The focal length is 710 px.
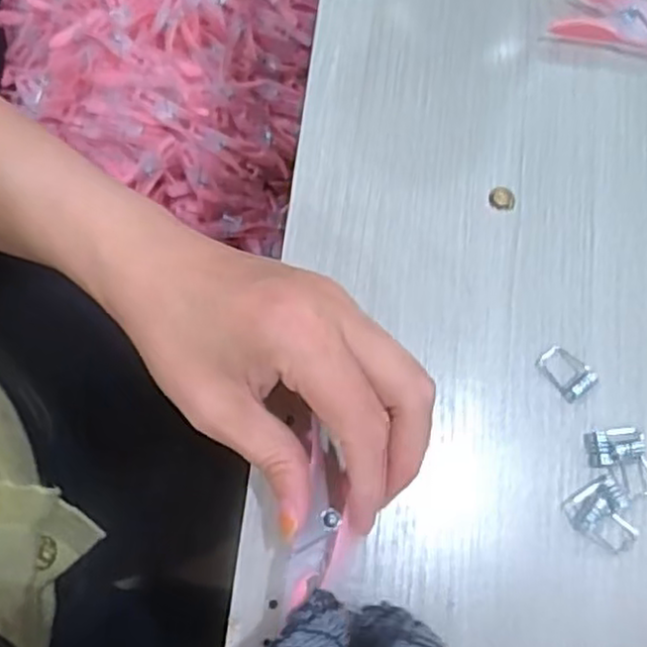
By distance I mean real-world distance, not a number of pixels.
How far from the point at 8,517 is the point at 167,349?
0.115 meters

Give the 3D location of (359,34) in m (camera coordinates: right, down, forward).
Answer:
(0.017, -0.140, 0.346)

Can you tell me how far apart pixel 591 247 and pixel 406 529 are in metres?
0.150

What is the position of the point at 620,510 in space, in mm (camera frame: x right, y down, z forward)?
(117, 74, 284)

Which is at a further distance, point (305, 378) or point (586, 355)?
point (586, 355)

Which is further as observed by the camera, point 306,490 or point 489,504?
point 489,504

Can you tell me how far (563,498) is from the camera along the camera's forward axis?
0.288 metres

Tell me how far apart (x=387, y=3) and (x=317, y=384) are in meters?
0.222

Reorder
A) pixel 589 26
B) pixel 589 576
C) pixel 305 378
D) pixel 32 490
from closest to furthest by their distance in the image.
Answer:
1. pixel 305 378
2. pixel 589 576
3. pixel 32 490
4. pixel 589 26

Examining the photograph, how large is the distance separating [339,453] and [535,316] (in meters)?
0.104

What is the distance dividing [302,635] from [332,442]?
3.07 inches

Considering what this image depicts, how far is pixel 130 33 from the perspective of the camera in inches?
28.67

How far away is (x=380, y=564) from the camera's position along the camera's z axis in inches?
10.72

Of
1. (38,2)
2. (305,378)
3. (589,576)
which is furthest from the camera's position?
(38,2)

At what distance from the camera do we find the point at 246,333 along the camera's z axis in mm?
234

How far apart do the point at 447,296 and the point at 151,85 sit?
0.513 metres

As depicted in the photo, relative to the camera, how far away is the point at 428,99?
342mm

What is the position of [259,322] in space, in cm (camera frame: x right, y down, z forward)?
(-2.1, 0.0, 23.4)

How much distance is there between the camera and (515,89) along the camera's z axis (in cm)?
35.0

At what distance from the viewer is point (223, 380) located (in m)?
0.248

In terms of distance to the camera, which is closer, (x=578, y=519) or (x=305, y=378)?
(x=305, y=378)

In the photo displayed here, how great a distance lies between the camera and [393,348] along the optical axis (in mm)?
247

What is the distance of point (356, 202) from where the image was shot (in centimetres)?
31.9
